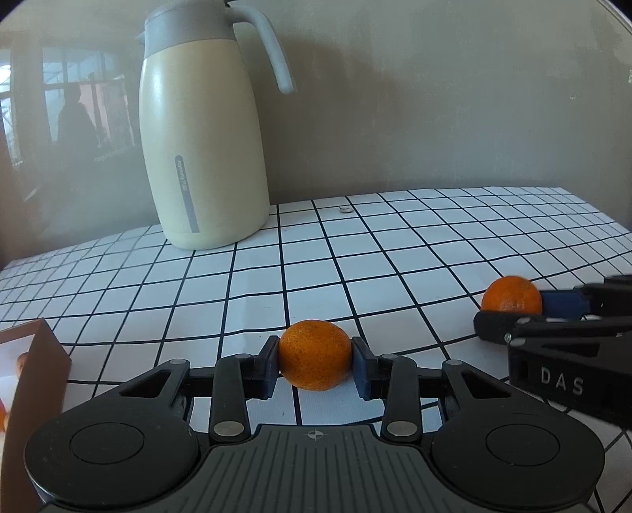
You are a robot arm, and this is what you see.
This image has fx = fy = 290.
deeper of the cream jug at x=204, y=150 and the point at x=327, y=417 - The cream jug at x=204, y=150.
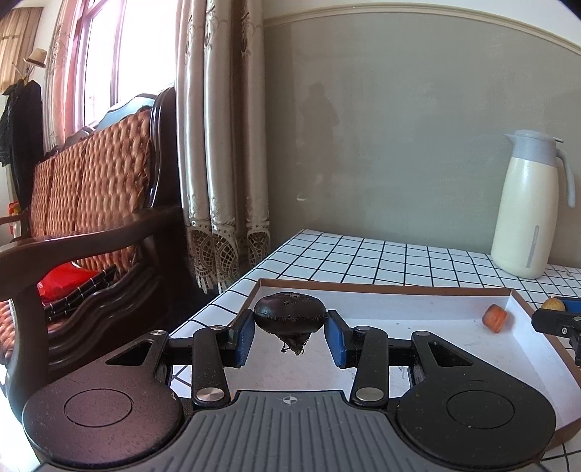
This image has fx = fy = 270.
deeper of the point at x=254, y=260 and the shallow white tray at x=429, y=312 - The point at x=254, y=260.
